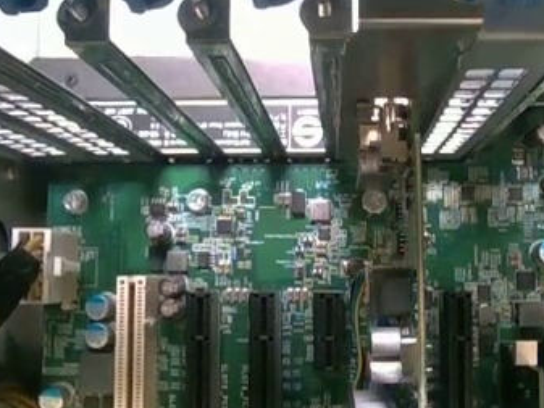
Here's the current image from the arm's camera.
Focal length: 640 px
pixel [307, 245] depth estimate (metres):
0.211
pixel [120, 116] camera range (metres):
0.168
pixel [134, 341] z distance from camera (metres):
0.200
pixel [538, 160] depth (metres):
0.204
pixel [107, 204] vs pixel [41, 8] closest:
pixel [41, 8]
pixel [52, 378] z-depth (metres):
0.214
